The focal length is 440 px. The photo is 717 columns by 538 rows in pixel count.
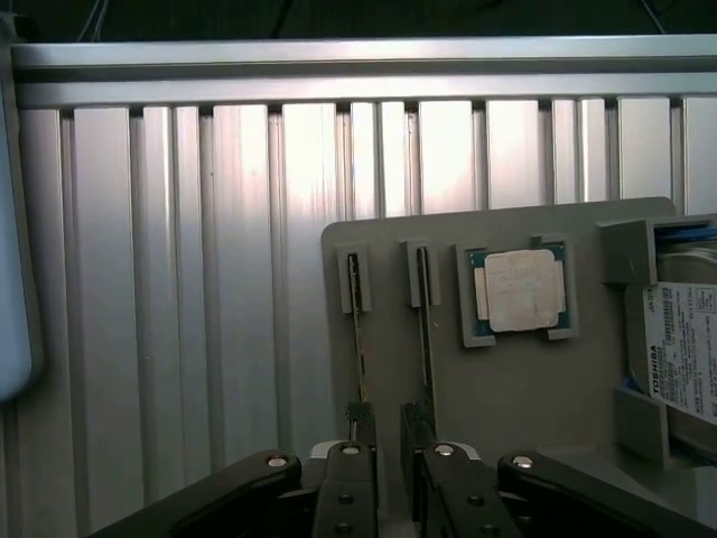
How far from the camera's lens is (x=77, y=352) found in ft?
0.830

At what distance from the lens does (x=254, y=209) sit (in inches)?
10.11

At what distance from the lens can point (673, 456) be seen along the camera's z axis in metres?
0.218

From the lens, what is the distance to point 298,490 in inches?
3.76

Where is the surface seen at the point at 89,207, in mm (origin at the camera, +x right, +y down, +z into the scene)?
(-155, -39, 253)

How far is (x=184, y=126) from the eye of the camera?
0.256 m

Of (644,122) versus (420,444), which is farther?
(644,122)

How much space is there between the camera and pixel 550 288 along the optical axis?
0.785 feet

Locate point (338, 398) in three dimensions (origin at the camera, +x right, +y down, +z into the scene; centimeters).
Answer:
(-1.1, 7.1, 25.3)

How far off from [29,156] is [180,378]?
15.4 centimetres

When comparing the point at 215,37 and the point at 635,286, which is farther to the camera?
the point at 215,37

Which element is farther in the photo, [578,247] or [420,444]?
[578,247]

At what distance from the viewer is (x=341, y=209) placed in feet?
0.846

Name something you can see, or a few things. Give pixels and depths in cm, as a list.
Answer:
- silver processor chip [521, 290]: 23.8 cm
- hard drive [686, 346]: 20.3 cm

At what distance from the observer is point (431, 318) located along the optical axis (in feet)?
0.820

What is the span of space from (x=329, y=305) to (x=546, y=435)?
146 mm

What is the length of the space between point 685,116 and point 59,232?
376mm

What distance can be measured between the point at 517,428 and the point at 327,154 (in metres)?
0.193
